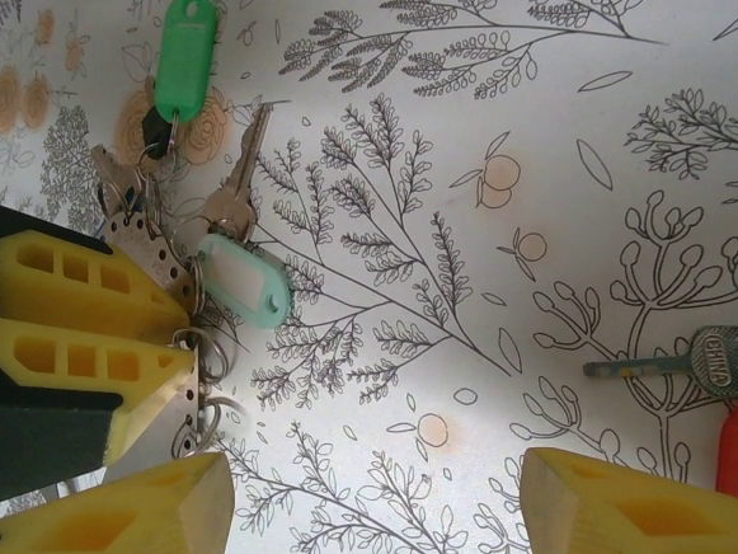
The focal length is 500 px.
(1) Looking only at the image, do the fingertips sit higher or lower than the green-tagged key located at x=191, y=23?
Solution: lower
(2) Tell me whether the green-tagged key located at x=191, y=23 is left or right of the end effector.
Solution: left
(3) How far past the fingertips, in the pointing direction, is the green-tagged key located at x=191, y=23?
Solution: 0.138 meters
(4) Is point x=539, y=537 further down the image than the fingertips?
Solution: yes
